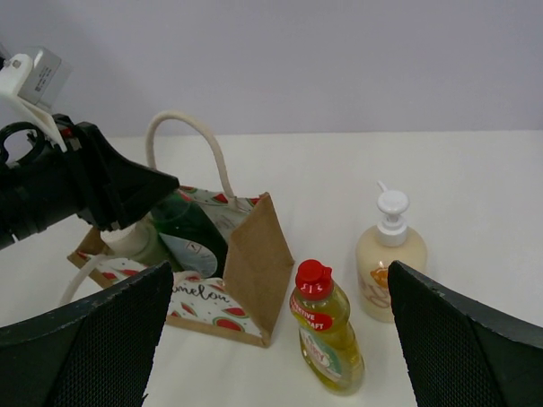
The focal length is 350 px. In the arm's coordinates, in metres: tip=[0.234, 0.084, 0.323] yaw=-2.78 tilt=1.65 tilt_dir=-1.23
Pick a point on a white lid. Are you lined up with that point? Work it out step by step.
White lid: at (391, 202)
Going straight down, the gripper lands: below the picture
Error right in the picture: about 0.083 m
Error up in the picture: about 0.154 m
Picture right, in the arm's axes = (cos(yaw), sin(yaw)) = (cos(-2.78), sin(-2.78)) = (-0.935, -0.354)
Picture up, in the arm's axes = (-sin(yaw), cos(yaw)) = (0.354, -0.935)
Move = error right * picture right + error up * picture up = 0.083 * (-0.935, -0.354) + 0.154 * (0.354, -0.935) = (-0.023, -0.173) m
Goal = tip + move = (0.234, 0.084) + (-0.023, -0.173) = (0.211, -0.089) m
Distance to move = sqrt((-0.023)^2 + (-0.173)^2) = 0.175 m
Lined up (within 0.02 m)? 0.175 >= 0.02, so no
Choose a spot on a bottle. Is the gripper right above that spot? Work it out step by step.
Bottle: at (389, 241)
Going straight down, the gripper lands: below the picture
Error right in the picture: about 0.080 m
Error up in the picture: about 0.145 m
Picture right, in the arm's axes = (cos(yaw), sin(yaw)) = (cos(-2.78), sin(-2.78)) = (-0.935, -0.354)
Picture up, in the arm's axes = (-sin(yaw), cos(yaw)) = (0.354, -0.935)
Move = error right * picture right + error up * picture up = 0.080 * (-0.935, -0.354) + 0.145 * (0.354, -0.935) = (-0.023, -0.164) m
Goal = tip + move = (0.234, 0.084) + (-0.023, -0.164) = (0.211, -0.080) m
Distance to move = sqrt((-0.023)^2 + (-0.164)^2) = 0.166 m
Lined up (within 0.02 m)? 0.166 >= 0.02, so no
